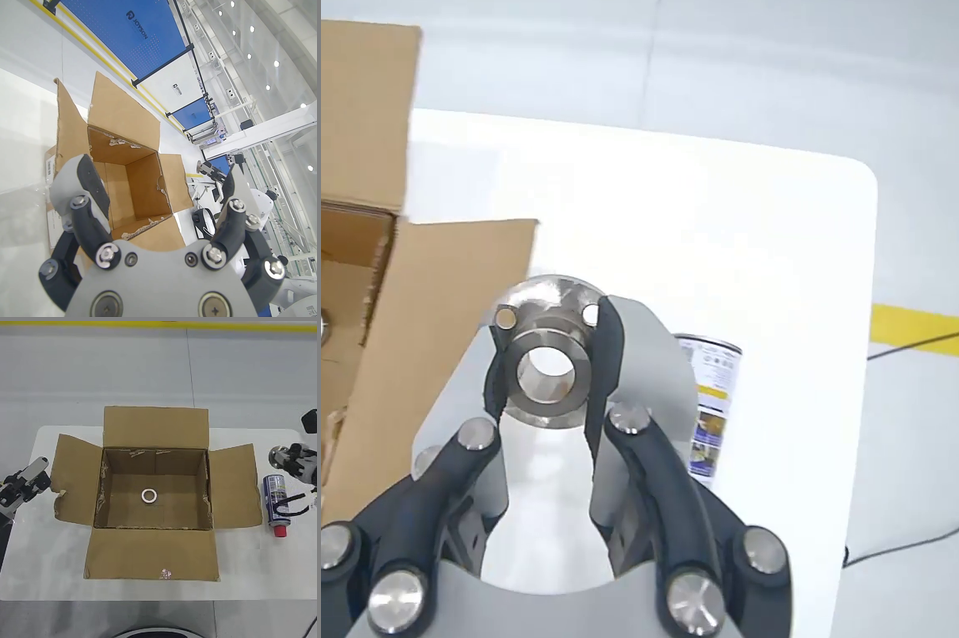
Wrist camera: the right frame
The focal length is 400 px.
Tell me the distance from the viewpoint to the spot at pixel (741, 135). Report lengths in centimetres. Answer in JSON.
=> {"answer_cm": 112.7}
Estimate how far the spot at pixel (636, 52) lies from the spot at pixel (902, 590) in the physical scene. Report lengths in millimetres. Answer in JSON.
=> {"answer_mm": 1483}
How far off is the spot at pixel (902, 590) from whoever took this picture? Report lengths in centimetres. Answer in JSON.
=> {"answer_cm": 92.1}
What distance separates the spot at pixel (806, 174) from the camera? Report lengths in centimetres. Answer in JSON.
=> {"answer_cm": 45.8}
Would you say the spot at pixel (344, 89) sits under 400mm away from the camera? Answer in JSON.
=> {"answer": true}
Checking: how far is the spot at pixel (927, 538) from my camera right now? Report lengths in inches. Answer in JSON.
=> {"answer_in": 37.3}
